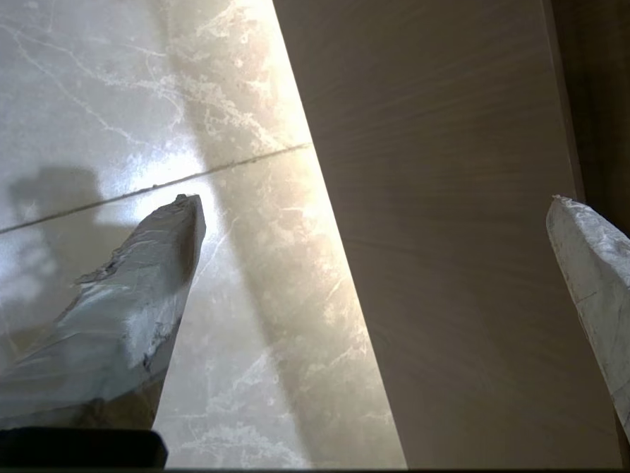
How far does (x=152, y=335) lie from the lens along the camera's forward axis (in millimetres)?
87

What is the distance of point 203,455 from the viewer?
0.61 m

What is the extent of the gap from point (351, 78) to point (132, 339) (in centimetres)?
28.1

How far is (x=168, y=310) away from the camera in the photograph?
0.10 metres

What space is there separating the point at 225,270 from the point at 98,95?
256 millimetres

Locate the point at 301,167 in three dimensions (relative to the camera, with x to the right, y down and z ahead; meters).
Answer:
(-0.018, -0.096, 0.639)

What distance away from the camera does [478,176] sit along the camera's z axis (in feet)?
0.78

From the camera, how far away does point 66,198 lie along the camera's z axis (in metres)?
0.54

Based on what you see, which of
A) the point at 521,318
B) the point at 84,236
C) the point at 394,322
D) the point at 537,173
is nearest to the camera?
the point at 537,173

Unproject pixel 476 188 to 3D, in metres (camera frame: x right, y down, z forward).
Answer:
(0.088, -0.026, 0.243)

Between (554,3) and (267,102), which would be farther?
(267,102)

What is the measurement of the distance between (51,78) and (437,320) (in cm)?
49.3

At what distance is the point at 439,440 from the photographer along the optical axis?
0.39 meters

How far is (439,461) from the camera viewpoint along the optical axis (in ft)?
1.33

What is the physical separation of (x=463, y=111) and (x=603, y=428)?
0.17 metres

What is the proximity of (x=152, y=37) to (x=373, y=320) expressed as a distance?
0.42 m

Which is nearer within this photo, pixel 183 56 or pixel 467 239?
pixel 467 239

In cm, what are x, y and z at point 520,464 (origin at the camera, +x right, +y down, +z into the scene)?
(13.6, 15.2, 29.2)

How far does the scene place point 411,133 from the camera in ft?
0.92

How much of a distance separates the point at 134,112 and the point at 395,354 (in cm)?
41.2

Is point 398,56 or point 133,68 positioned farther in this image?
point 133,68

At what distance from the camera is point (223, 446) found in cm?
62.4

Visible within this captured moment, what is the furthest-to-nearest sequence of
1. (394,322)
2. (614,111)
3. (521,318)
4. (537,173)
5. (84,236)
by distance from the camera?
(84,236) → (394,322) → (521,318) → (537,173) → (614,111)
